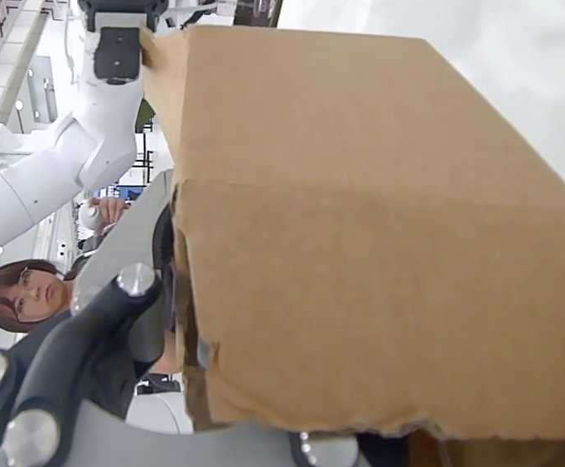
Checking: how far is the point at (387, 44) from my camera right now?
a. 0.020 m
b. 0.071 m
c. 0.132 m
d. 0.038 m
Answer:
c.
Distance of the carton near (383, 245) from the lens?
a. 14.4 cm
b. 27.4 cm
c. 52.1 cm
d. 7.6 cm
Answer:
d.
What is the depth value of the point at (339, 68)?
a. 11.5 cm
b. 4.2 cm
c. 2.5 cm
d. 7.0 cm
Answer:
a.
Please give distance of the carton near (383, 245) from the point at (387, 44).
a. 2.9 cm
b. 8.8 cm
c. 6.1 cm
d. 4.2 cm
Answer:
b.
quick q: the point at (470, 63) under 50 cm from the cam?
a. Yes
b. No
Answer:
a.
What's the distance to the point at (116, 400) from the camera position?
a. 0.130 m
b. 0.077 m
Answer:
b.
